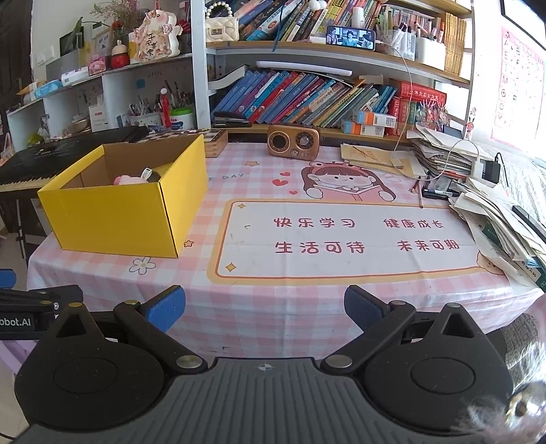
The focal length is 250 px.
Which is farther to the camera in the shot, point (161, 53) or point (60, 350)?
point (161, 53)

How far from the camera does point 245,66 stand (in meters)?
0.701

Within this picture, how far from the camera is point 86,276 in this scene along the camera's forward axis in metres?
0.318

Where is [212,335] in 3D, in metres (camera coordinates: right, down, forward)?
(-0.078, 0.164, 0.358)

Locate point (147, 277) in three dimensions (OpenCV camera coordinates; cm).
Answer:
(-15.7, 6.8, 31.6)

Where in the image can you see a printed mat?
(341,235)

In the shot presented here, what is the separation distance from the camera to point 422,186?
0.550 meters

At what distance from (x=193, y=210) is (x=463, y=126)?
96.2 centimetres

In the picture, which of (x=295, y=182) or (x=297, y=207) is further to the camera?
(x=295, y=182)

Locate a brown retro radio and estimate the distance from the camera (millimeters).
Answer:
(293,141), 632 millimeters

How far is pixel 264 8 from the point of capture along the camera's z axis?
0.585 metres

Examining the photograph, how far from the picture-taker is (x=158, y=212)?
0.301 m

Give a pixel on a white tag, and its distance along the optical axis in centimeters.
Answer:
(148, 174), 36.5 centimeters

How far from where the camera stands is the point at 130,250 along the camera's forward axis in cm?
34.1

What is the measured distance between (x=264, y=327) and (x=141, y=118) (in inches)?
36.72

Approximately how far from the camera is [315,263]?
1.131 feet

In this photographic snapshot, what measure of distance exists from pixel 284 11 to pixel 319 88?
29.7 cm

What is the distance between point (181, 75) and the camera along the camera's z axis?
0.903m

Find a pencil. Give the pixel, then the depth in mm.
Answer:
[419, 194], 509 mm

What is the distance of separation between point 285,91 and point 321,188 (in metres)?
0.445

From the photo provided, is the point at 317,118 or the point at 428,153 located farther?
the point at 317,118
